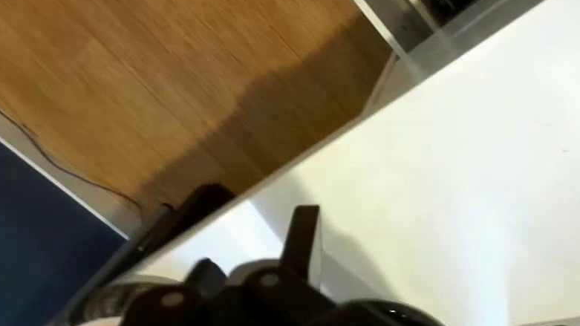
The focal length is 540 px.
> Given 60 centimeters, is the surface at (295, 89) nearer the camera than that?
no
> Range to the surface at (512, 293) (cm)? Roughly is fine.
58 centimeters
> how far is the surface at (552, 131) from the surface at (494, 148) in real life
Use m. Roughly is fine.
0.05 meters
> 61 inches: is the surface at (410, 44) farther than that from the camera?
no
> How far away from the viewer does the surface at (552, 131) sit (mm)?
466 millimeters
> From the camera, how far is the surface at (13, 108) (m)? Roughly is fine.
1.81 meters
